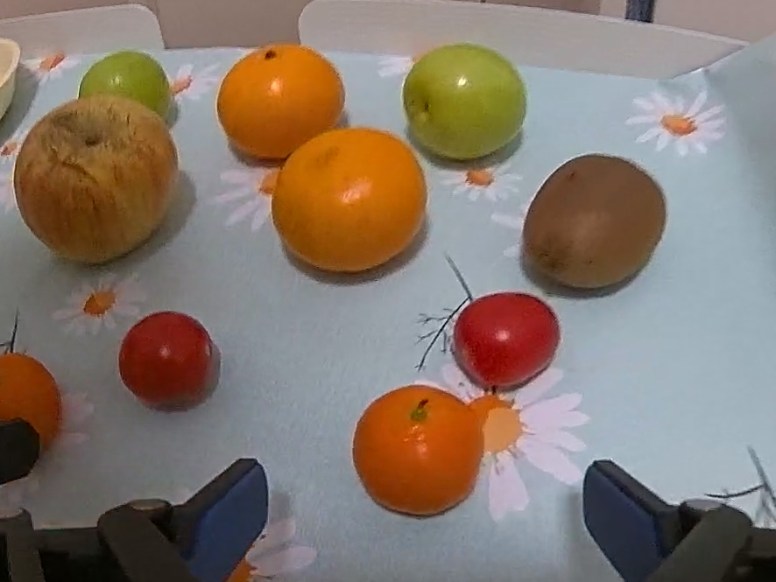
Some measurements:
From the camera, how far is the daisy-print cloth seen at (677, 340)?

8.8 inches

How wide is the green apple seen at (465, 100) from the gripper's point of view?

2.2 inches

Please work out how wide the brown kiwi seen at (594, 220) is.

2.0 inches

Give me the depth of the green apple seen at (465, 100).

10.5 inches

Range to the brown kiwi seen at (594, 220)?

8.7 inches

